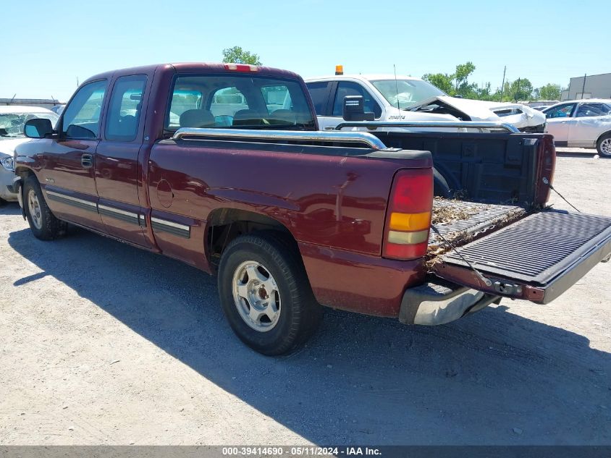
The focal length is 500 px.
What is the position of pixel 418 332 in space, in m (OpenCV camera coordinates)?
(0.86, 0.79, 3.80)

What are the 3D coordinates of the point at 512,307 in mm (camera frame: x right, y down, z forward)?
(1765, 668, 4251)

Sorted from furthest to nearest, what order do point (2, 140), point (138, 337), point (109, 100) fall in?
point (2, 140), point (109, 100), point (138, 337)

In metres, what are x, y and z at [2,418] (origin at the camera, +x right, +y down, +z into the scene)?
(-1.75, 1.10, 2.88)

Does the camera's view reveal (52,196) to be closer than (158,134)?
No

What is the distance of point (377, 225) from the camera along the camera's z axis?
8.66ft

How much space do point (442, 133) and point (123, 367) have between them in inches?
126

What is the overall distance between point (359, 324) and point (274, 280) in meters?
1.02

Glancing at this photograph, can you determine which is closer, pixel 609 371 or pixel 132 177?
pixel 609 371

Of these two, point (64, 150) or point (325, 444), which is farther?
point (64, 150)

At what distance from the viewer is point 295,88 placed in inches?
195

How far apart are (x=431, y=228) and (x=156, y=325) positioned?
2292 mm

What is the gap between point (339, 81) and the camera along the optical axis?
8.49 metres

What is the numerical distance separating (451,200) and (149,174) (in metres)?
2.57

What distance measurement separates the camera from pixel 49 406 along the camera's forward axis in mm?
2973

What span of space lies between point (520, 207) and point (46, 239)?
546cm

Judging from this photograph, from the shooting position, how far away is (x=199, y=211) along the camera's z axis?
141 inches

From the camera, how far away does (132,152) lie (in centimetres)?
411

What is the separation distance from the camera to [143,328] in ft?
12.8

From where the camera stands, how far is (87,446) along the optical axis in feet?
8.65

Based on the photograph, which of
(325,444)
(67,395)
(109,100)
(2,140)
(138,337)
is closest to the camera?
(325,444)

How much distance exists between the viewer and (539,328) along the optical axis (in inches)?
151

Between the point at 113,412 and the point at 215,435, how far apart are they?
0.67m
